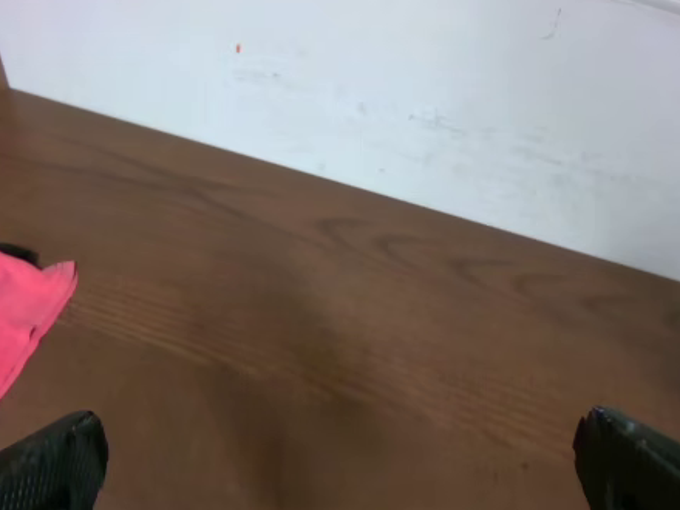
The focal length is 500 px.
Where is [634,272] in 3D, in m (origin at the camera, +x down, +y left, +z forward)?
(0.028, -0.462, 0.780)

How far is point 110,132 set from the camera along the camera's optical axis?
749 mm

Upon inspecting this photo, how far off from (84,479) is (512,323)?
638mm

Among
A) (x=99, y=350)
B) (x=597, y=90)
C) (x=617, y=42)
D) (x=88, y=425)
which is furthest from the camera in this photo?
(x=597, y=90)

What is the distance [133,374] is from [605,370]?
568 mm

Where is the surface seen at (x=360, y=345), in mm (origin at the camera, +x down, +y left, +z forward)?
(107, -25, 593)

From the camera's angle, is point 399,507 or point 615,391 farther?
point 615,391

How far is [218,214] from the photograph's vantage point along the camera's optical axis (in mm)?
685

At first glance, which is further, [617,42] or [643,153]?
[643,153]

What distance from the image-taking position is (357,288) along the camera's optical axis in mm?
647

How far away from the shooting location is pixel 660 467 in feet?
0.23

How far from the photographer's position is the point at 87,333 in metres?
0.53

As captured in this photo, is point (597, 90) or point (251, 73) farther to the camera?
point (251, 73)

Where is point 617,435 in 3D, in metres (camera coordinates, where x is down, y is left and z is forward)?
(0.030, -0.046, 0.082)

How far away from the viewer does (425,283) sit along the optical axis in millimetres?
677

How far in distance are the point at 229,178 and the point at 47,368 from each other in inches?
13.83

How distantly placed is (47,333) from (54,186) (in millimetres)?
229

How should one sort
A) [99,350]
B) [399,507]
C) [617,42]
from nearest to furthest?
[399,507] → [99,350] → [617,42]

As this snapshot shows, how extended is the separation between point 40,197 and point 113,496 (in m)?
0.40

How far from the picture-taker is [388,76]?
641mm

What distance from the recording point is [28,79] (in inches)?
29.59

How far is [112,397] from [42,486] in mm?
468

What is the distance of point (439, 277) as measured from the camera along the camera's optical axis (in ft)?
2.26
